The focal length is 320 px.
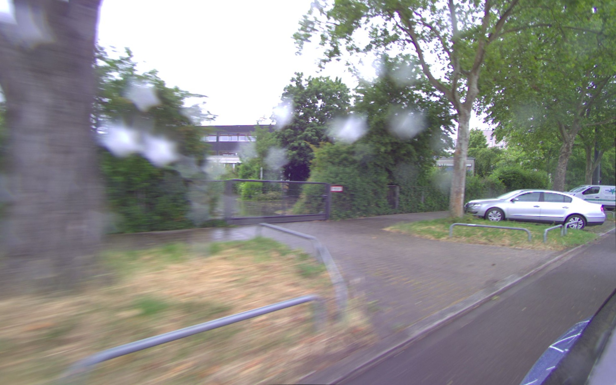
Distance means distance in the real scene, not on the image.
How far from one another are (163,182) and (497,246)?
27.9 ft

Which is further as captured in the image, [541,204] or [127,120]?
[541,204]

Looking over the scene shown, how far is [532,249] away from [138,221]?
375 inches

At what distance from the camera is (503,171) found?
961 inches

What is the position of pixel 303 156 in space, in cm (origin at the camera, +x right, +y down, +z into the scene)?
(-7, -268, 2761)

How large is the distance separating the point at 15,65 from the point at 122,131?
5.07 meters

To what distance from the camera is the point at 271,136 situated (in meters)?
30.1

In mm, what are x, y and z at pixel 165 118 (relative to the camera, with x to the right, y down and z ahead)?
(-3499, -1700, 8032)

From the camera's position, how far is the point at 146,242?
6889 millimetres

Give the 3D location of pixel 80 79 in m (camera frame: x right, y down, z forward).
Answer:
(-2.45, -1.15, 3.49)

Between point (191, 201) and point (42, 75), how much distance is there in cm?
560

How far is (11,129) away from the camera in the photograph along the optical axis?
3.21 m

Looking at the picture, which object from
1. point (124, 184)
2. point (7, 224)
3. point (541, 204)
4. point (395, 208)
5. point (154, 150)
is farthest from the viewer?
point (395, 208)

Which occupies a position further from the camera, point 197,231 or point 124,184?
point 197,231

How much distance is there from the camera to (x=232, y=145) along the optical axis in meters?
65.6

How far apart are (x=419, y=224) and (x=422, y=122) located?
6.31m

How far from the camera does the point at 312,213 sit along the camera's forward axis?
11425 mm

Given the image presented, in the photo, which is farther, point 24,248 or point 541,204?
point 541,204

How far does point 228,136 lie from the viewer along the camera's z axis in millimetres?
65996

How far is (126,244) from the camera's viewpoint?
246 inches

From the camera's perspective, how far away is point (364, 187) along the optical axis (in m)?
13.2

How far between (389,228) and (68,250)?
8115mm

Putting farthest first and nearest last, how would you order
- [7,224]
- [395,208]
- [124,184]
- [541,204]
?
[395,208] → [541,204] → [124,184] → [7,224]
